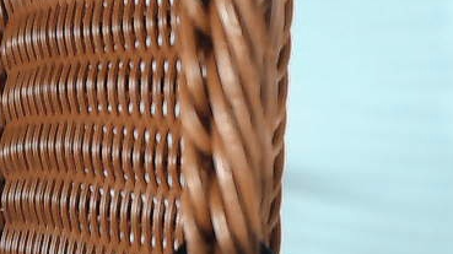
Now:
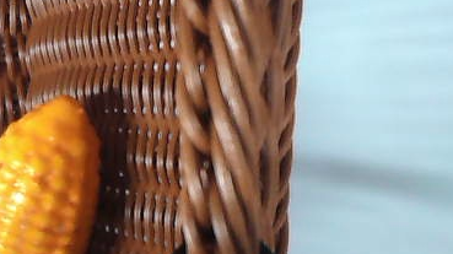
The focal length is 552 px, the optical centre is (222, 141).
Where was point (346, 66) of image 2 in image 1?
[341, 75]
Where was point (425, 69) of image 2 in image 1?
[409, 84]
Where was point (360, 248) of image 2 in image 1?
[338, 229]
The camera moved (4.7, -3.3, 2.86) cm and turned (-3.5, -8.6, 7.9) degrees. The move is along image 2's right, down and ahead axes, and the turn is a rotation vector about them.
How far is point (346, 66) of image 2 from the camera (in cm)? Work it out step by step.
In image 1: (341, 75)
Lens distortion: small
Corrected for the turn = (341, 75) rotated by (3.5, 8.6, -7.9) degrees = (419, 14)
Disparity in x = 419 - 346 = 73 px
Pixels from centre = 419 - 222 = 197 px
Depth = (focal length * move right - pixels from centre * move ahead) / disparity = (552 * 4.7 - 197 * 2.86) / 73 = (2594.4 - 563.42) / 73 = 2030.98 / 73 = 27.8 cm
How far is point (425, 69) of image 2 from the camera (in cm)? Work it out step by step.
In image 1: (409, 84)
Lens distortion: small
Corrected for the turn = (409, 84) rotated by (3.5, 8.6, -7.9) degrees = (496, 12)
Disparity in x = 496 - 425 = 71 px
Pixels from centre = 496 - 222 = 274 px
Depth = (focal length * move right - pixels from centre * move ahead) / disparity = (552 * 4.7 - 274 * 2.86) / 71 = (2594.4 - 783.64) / 71 = 1810.76 / 71 = 25.5 cm
